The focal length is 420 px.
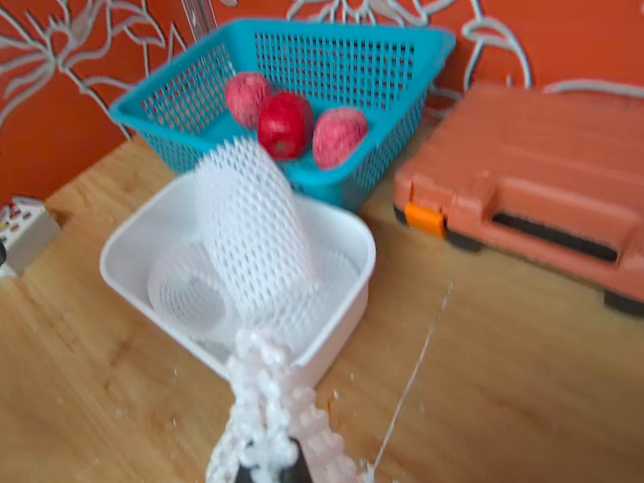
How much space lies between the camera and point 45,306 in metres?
0.439

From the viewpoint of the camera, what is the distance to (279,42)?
596mm

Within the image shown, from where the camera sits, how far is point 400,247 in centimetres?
42.3

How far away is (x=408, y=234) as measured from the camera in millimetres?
433

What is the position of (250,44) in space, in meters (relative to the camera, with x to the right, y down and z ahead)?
(-0.112, -0.284, 0.625)

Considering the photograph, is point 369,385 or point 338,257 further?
point 338,257

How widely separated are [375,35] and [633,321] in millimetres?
375

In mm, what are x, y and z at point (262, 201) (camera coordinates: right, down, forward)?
(-46, -28, 309)

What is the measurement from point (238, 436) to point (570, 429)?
283 mm

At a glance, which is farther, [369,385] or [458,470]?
[369,385]

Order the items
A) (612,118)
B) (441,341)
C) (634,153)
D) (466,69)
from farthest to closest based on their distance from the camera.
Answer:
(466,69) > (612,118) > (634,153) > (441,341)

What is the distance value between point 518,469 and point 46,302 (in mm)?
467

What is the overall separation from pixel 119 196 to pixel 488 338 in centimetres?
48.1

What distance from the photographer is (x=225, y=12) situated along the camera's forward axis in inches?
27.61

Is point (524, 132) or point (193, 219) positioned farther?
point (193, 219)

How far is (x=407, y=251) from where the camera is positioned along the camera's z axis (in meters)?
0.419

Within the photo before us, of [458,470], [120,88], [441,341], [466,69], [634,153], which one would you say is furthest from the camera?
[120,88]

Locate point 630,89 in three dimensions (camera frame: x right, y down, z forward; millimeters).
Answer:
(288, -135, 427)

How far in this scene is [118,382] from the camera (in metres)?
0.365

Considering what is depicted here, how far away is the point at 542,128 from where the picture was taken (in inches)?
16.39

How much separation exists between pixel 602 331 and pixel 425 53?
31.5 cm

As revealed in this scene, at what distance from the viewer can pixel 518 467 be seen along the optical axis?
0.289m

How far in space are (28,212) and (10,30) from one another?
0.236m
